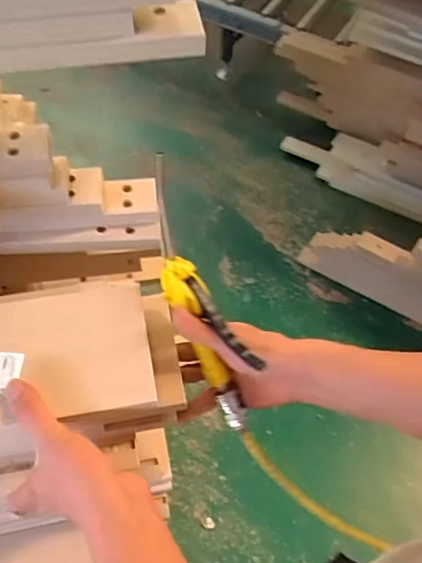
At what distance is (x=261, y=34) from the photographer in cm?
218.1

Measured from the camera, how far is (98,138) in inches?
83.81

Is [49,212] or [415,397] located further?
[49,212]

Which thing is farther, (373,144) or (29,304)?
(373,144)

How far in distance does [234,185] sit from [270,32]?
0.671 metres

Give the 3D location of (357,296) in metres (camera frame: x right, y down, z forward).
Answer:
(0.503, 0.055, 1.797)

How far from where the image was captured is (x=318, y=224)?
1.965 metres

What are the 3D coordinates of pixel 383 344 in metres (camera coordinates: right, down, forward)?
(0.588, 0.216, 1.780)

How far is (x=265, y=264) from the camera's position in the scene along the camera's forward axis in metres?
1.882

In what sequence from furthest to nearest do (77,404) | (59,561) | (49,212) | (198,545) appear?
(198,545), (59,561), (49,212), (77,404)

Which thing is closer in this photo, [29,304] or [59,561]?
[29,304]

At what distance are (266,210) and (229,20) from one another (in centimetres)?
78.1

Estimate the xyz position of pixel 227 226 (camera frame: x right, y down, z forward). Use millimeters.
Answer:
(61, -202, 1950)

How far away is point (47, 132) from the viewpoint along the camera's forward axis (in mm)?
526

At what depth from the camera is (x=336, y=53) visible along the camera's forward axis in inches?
79.14

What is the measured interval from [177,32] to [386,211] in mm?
1718

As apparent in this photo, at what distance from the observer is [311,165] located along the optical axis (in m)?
2.121

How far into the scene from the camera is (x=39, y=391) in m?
0.432

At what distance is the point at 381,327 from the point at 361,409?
4.539 ft

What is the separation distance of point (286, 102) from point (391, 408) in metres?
1.951

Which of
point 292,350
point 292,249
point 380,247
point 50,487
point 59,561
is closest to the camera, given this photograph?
point 50,487

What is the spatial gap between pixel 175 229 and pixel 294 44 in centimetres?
87.1

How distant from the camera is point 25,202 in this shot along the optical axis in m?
0.536
